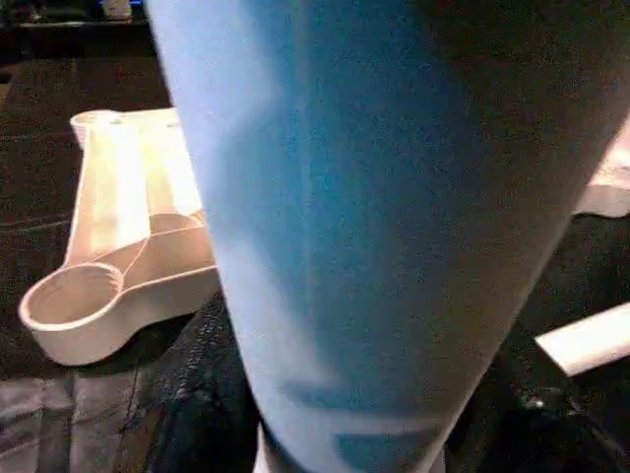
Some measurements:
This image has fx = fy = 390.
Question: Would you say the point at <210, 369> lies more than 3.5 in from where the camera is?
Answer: No

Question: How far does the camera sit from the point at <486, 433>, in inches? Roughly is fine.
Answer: The depth of the point at <486, 433> is 3 in.

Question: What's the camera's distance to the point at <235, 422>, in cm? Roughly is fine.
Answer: The range from the camera to the point at <235, 422> is 7 cm.

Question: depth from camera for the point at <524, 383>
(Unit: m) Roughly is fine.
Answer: From the lens, the point at <524, 383> is about 0.07 m away.

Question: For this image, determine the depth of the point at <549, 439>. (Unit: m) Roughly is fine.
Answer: The point at <549, 439> has a depth from the camera of 0.06 m.

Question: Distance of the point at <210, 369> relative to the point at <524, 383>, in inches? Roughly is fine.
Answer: From the point at <524, 383> to the point at <210, 369> it is 2 in.

